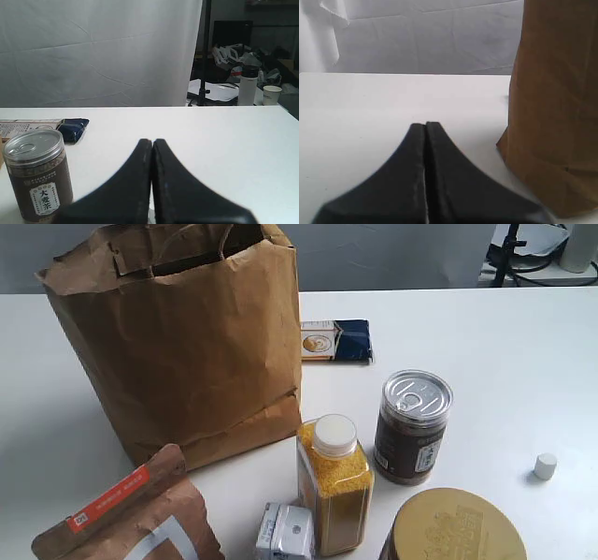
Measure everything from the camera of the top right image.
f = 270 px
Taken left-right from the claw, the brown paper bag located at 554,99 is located thirteen centimetres to the right.
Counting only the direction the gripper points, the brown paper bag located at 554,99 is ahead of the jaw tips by fifteen centimetres.
